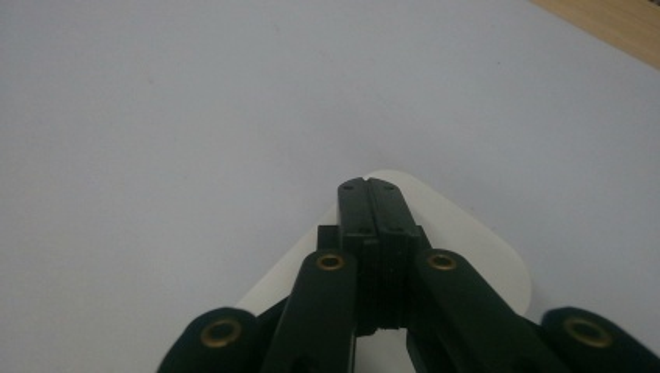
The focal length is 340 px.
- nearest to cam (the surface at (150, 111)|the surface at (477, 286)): the surface at (477, 286)
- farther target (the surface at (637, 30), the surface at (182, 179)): the surface at (637, 30)
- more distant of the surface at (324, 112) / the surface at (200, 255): the surface at (324, 112)
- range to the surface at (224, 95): 0.180 metres
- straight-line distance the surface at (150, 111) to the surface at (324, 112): 0.091 metres
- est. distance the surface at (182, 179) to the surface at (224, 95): 0.052 metres
